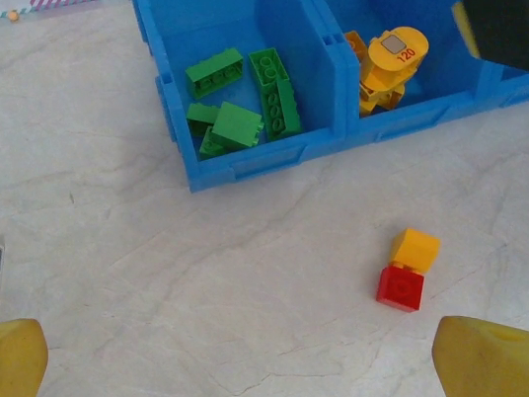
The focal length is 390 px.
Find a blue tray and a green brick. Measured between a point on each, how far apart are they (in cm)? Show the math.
Blue tray: at (199, 4), depth ≈ 43.5 cm
Green brick: at (222, 68), depth ≈ 41.4 cm
Offset across the image ≈ 8.4 cm
Depth offset = 43.5 - 41.4 = 2.1 cm
Total distance = √(offset across the image² + depth offset²) = √(8.4² + 2.1²) = 8.7 cm
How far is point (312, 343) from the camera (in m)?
0.340
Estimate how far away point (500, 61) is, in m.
0.205
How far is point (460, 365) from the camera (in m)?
0.083
